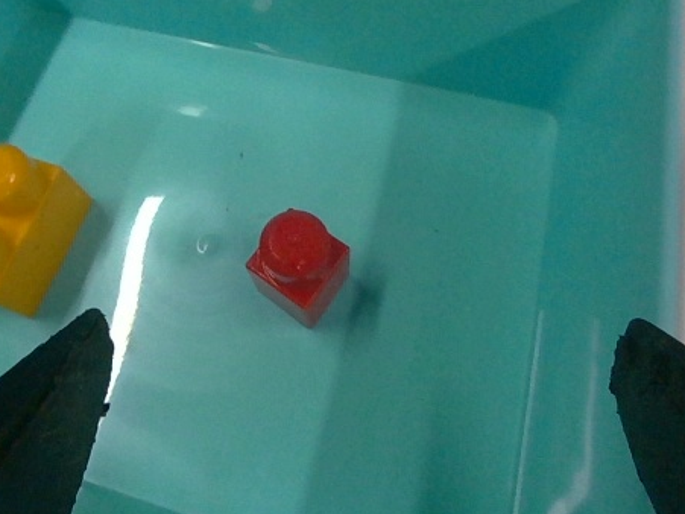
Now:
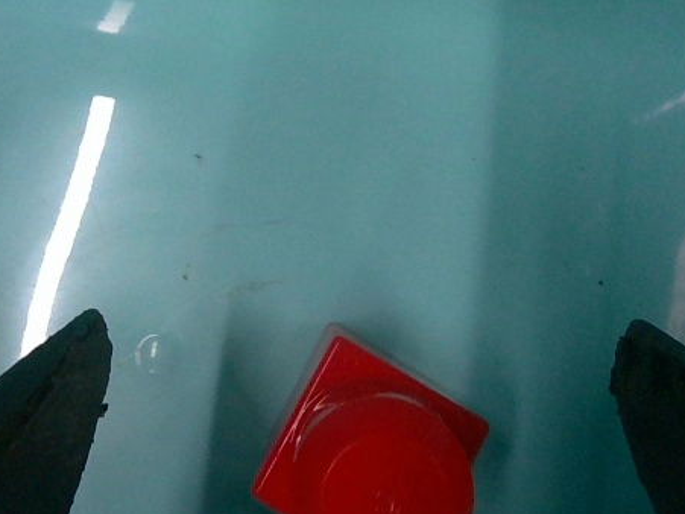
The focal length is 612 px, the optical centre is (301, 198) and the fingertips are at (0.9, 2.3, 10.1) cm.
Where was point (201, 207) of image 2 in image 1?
[239, 178]
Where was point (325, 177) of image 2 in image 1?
[303, 170]
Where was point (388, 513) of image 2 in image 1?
[293, 240]
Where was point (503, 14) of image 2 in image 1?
[403, 103]
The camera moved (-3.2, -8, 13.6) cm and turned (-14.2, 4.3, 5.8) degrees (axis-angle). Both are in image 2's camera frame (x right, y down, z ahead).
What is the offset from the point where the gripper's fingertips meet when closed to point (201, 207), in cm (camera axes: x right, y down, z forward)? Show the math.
Same point in image 1: (239, 178)
Lens distortion: small
With the camera's turn undone = (239, 178) rotated by (14.2, -4.3, -5.8) degrees = (179, 30)
Disparity in y = 30 − 207 = -177 px
Pixels from centre = 30 − 198 = -168 px
Depth = (focal length × move down − pixels from centre × move ahead) / disparity = (612 × (-8) − (-168) × 13.6) / (-177) = (-4896 − (-2284.8)) / (-177) = -2611.2 / (-177) = 14.8 cm
Right of the camera = (x − centre x) × depth / focal length = (201 − 301) × 14.8 / 612 = -2.4 cm
Down from the camera = (y − centre y) × depth / focal length = (207 − 198) × 14.8 / 612 = 0.2 cm
From the fingertips = (right, down, depth) − fingertips = (-2.4, 0.2, 14.8) − (0.9, 2.3, 10.1) = (-3.3, -2.1, 4.7) cm
Between the fingers? no
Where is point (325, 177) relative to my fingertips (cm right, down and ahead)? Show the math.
Same point in image 1: (303, 170)
Lens distortion: small
With the camera's turn undone = (303, 170) rotated by (14.2, -4.3, -5.8) degrees = (245, 15)
Disparity in y = 15 − 177 = -162 px
Pixels from centre = 15 − 198 = -183 px
Depth = (focal length × move down − pixels from centre × move ahead) / disparity = (612 × (-8) − (-183) × 13.6) / (-162) = (-4896 − (-2488.8)) / (-162) = -2407.2 / (-162) = 14.9 cm
Right of the camera = (x − centre x) × depth / focal length = (325 − 301) × 14.9 / 612 = 0.6 cm
Down from the camera = (y − centre y) × depth / focal length = (177 − 198) × 14.9 / 612 = -0.5 cm
From the fingertips = (right, down, depth) − fingertips = (0.6, -0.5, 14.9) − (0.9, 2.3, 10.1) = (-0.3, -2.8, 4.8) cm
Between the fingers? no
